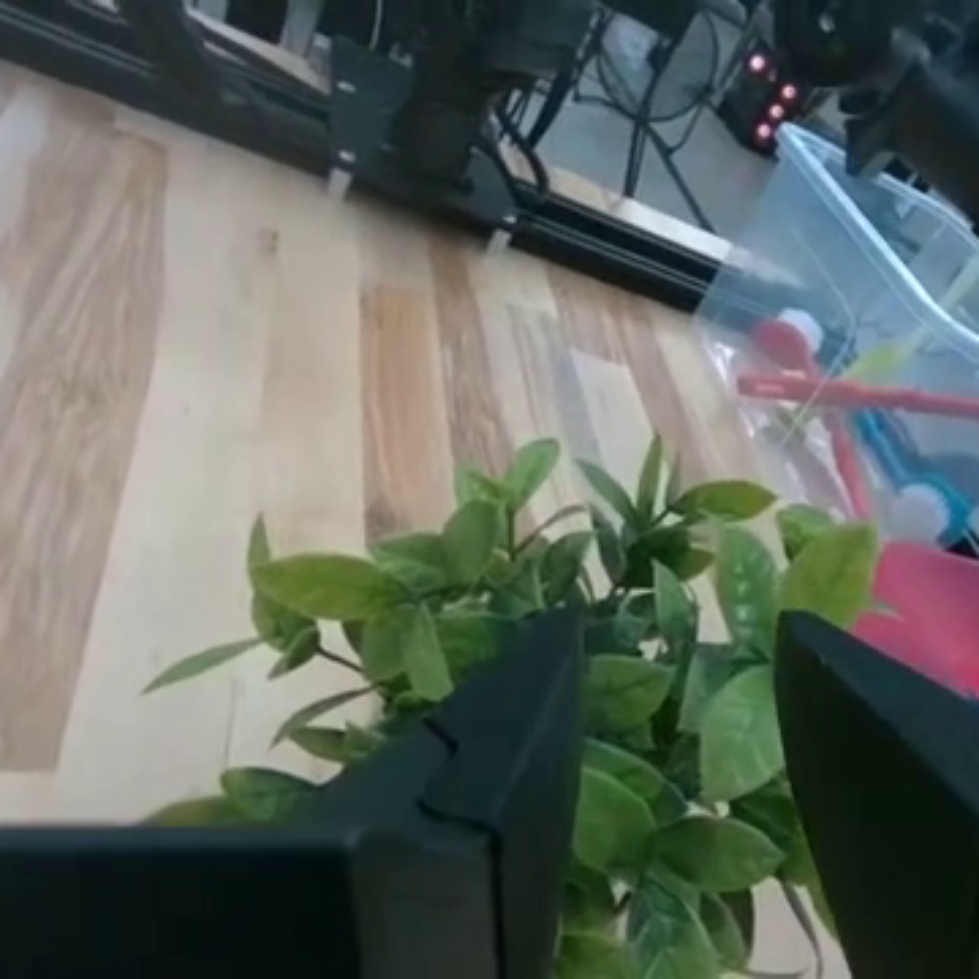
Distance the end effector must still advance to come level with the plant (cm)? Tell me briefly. It's 3.7 centimeters.
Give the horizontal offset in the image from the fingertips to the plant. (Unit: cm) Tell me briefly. Best guess: 0.7 centimeters to the right.
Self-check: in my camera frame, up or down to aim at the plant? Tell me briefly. Shift down.
